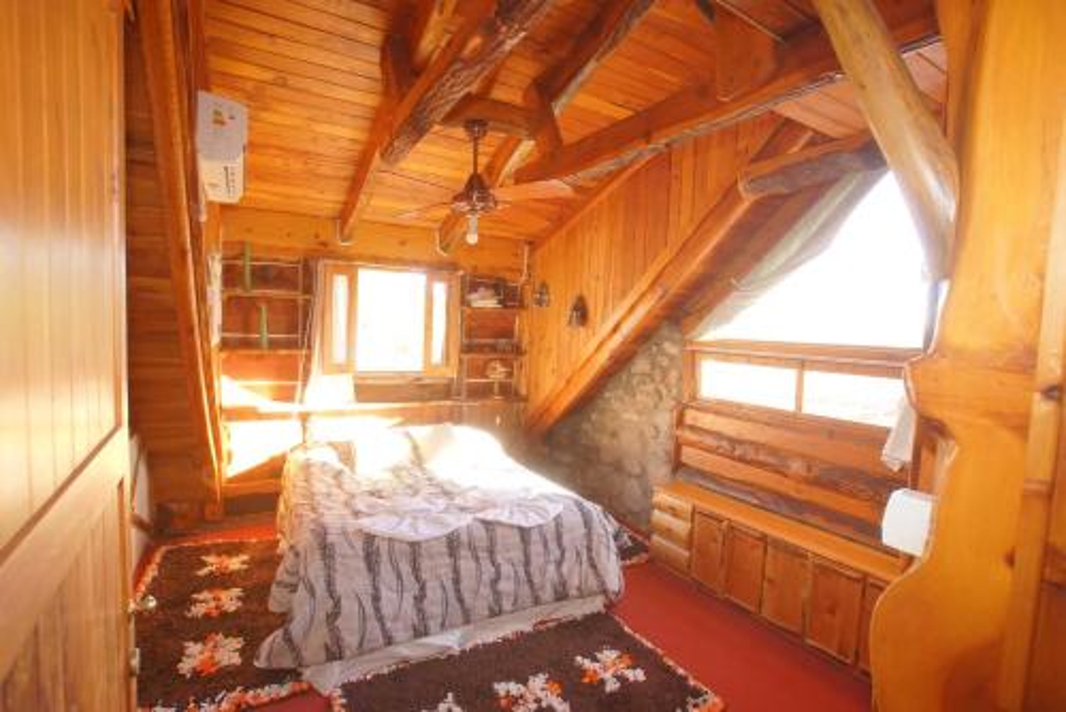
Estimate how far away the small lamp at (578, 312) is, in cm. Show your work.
Endpoints: (578, 294), (578, 327)
Actual span ≈ 28.7 cm
Apparent span = 327 - 294 = 33 px
Focal length ≈ 570 px
Depth = focal length × actual span / apparent span = 570 × 28.7 / 33 = 495.7 cm
